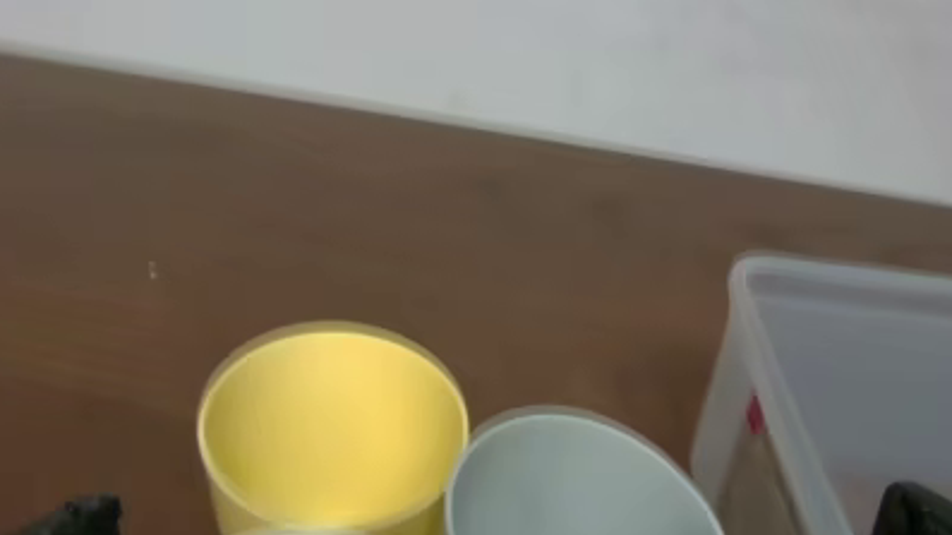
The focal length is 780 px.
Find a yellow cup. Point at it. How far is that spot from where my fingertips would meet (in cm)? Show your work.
Where the fingertips would meet: at (474, 529), depth ≈ 9.5 cm
Yellow cup: at (329, 423), depth ≈ 26.2 cm
Forward = object depth - fingertip depth = 26.2 - 9.5 = 16.7 cm
Right of the fingertips ≈ -5.1 cm
Down from the fingertips ≈ 2.4 cm
Total distance = √(forward² + right² + down²) = √(16.7² + (-5.1)² + 2.4²) = 17.6 cm
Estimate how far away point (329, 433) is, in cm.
26.4
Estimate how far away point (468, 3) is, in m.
0.55
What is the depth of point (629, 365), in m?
0.39
